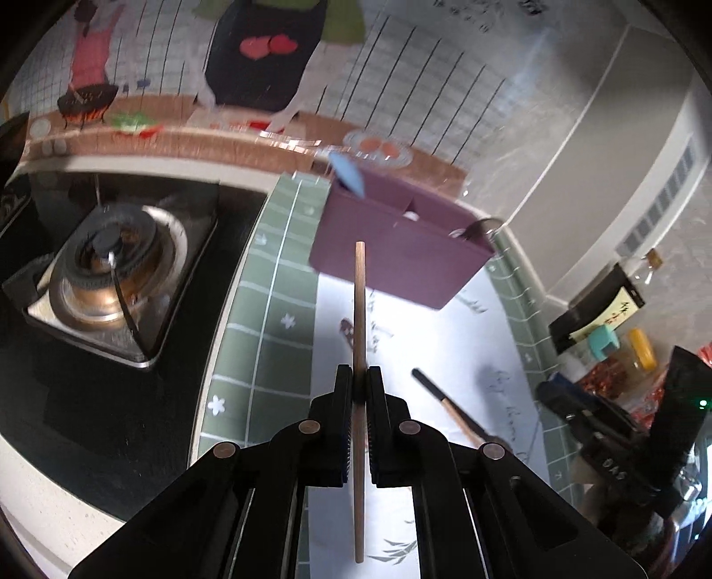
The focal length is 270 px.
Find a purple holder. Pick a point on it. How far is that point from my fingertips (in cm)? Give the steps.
Where the fingertips would meet: pixel (356, 372), depth ≈ 13.1 cm
Purple holder: pixel (414, 260), depth ≈ 28.1 cm
Ahead = object depth − fingertip depth = 28.1 − 13.1 = 15.0 cm
Right of the fingertips ≈ 6.0 cm
Down from the fingertips ≈ -7.7 cm
Straight-line distance = √(ahead² + right² + down²) = √(15.0² + 6.0² + (-7.7)²) = 17.9 cm
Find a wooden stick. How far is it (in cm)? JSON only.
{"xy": [357, 479], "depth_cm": 11.7}
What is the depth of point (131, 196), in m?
0.266
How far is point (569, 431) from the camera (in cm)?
28.2
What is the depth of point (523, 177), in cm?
42.2
